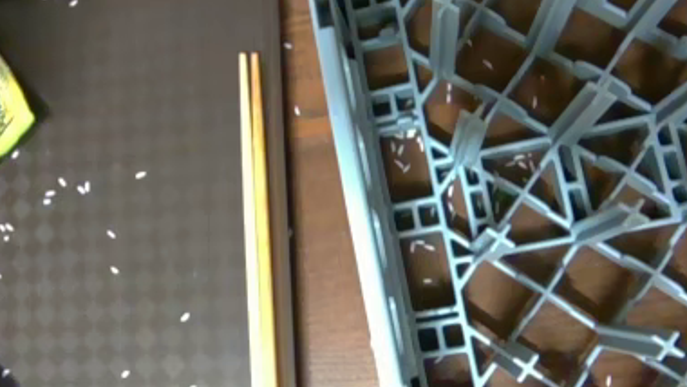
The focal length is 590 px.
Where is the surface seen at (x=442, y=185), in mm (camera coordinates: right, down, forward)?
(53, -4, 329)

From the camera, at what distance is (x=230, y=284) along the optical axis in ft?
1.14

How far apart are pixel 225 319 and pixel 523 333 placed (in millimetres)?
170

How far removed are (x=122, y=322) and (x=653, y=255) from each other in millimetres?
306

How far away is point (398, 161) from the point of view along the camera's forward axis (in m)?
0.35

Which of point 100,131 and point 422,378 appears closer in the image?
point 422,378

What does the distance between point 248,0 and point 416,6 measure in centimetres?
10.6

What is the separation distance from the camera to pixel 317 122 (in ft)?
1.19

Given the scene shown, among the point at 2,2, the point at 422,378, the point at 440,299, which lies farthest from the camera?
the point at 2,2

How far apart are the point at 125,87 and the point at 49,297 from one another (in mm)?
145

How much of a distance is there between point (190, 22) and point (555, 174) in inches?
9.54

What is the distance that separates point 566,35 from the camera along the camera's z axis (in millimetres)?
344

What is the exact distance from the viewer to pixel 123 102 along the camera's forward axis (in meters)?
0.38

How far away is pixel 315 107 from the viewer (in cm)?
36.3

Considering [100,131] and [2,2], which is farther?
[2,2]

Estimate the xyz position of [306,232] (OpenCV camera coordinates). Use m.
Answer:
(-0.023, 0.024, 0.350)

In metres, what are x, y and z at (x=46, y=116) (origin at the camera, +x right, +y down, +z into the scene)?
(-0.201, -0.052, 0.387)

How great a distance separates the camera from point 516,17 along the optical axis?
0.35 meters

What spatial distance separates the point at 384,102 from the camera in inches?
13.88

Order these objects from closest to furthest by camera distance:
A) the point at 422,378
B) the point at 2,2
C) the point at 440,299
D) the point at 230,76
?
1. the point at 422,378
2. the point at 440,299
3. the point at 230,76
4. the point at 2,2

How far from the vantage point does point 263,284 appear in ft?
1.13

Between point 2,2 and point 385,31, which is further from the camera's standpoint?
point 2,2

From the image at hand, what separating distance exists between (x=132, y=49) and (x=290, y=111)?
0.12 m
